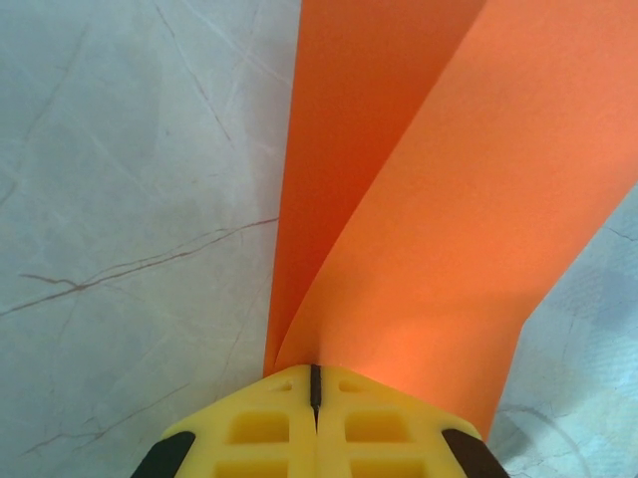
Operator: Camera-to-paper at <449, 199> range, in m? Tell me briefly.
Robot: 0.098 metres, roughly.
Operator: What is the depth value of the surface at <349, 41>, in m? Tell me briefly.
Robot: Estimated at 0.071 metres.
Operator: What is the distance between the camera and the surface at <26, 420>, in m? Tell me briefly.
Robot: About 0.064 metres from the camera.
